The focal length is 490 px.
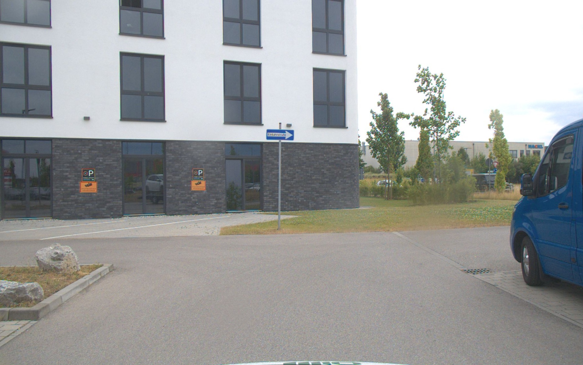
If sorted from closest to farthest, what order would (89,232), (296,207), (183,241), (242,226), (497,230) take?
1. (183,241)
2. (497,230)
3. (89,232)
4. (242,226)
5. (296,207)

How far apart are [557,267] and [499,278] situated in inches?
49.5

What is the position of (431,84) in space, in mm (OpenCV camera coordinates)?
(6976, -4680, 25397)

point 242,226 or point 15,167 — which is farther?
point 15,167

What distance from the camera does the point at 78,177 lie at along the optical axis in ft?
60.6

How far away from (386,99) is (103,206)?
19929mm

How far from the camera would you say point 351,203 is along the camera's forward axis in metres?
22.8

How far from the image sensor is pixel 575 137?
620 cm

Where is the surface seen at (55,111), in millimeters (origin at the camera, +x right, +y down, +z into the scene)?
(-8823, -2370, 17980)

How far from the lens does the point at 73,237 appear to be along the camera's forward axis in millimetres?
13003

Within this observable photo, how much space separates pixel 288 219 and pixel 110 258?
8.62 m

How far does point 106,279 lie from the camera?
24.2ft

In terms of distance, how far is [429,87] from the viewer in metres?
25.4

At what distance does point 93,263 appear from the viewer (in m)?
8.96

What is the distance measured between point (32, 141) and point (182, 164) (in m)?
5.45

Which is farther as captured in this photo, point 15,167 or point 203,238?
point 15,167

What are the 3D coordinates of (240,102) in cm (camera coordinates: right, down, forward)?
(-242, -317, 2121)

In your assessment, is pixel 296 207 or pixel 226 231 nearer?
pixel 226 231

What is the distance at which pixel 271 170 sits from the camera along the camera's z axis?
2133cm

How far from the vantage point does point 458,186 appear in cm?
2444

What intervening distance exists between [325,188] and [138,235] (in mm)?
10760

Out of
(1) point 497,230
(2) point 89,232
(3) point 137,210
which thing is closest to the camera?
(1) point 497,230

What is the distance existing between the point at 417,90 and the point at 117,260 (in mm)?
20034
